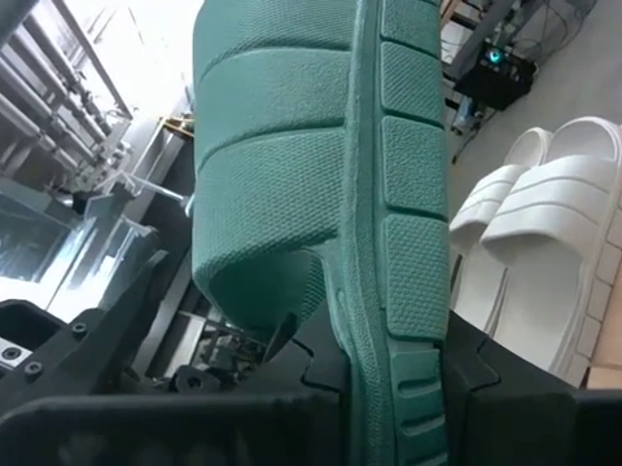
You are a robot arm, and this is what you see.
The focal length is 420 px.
**Question:** Pixel <551, 281> and pixel <408, 341>: which of them is farther from the lens?
**Answer:** pixel <551, 281>

**Question:** Compared with pixel <53, 320>, is pixel <160, 223> farther from the camera?
**Answer:** yes

**Question:** Is pixel <210, 284> nearer the camera than pixel <95, 260>, or is it the reverse?
**Answer:** pixel <210, 284>

**Question:** depth from camera for pixel <62, 53>
**Answer:** 270.1 cm

